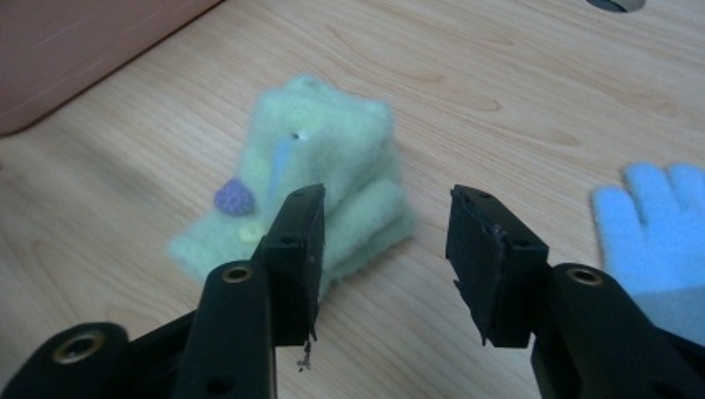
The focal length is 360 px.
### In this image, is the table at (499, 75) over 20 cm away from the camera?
Yes.

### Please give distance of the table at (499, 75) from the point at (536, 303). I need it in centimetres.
The table at (499, 75) and the point at (536, 303) sit about 20.8 cm from each other.

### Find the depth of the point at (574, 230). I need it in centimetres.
The camera sees the point at (574, 230) at a depth of 18.7 cm.

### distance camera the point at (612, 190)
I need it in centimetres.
From the viewpoint of this photo, the point at (612, 190) is 19.2 cm away.

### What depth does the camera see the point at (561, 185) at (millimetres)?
In this image, the depth of the point at (561, 185) is roughly 200 mm.

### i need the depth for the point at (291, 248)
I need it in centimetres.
The range from the camera to the point at (291, 248) is 7.3 cm.

